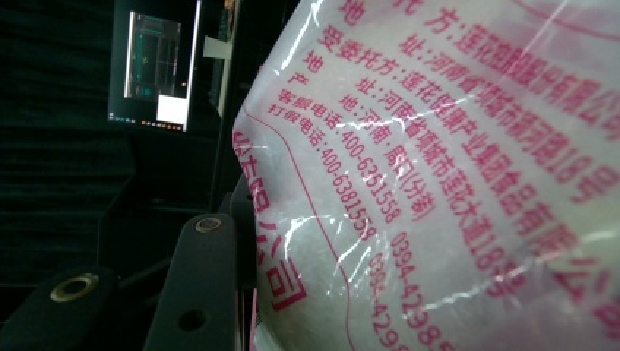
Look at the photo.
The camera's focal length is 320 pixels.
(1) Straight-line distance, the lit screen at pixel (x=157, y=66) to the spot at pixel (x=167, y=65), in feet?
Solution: 0.2 ft
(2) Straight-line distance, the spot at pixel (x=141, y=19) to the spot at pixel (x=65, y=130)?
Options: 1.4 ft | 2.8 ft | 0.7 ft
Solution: 2.8 ft
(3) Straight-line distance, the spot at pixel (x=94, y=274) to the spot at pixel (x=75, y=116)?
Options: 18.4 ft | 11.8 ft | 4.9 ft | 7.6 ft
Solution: 7.6 ft
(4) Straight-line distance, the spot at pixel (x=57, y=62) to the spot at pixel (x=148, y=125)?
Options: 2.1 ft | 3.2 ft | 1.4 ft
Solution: 2.1 ft
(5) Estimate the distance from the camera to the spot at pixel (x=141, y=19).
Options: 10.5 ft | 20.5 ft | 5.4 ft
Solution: 5.4 ft
